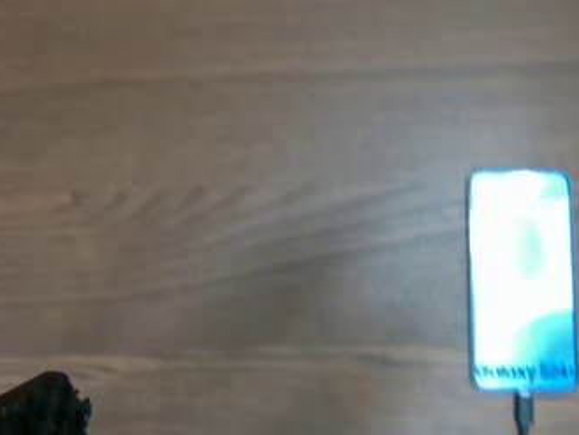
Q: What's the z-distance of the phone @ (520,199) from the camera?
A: 42.0 centimetres
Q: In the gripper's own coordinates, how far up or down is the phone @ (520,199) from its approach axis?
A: Down by 11.0 centimetres
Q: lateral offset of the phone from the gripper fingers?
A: Right by 11.8 centimetres
